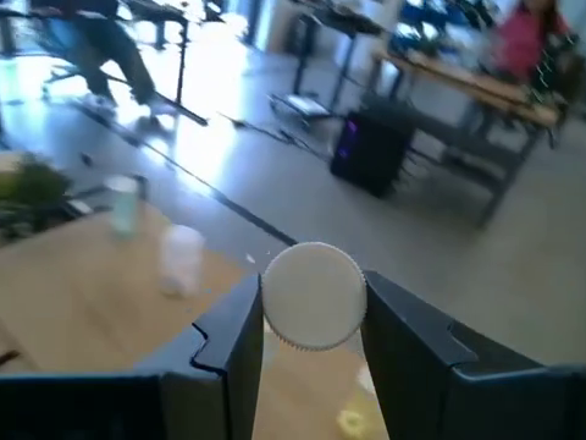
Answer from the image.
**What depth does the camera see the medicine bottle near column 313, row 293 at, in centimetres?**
The camera is 9.6 cm from the medicine bottle near column 313, row 293.

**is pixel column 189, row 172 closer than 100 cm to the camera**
nope

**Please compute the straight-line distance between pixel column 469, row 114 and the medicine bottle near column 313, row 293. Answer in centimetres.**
approx 337.1 cm

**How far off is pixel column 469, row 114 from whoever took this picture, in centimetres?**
Estimated at 307.4 cm.

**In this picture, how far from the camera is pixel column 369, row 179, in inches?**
I'd estimate 109.9 in.

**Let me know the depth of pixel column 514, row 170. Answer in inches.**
104.1 in, roughly.

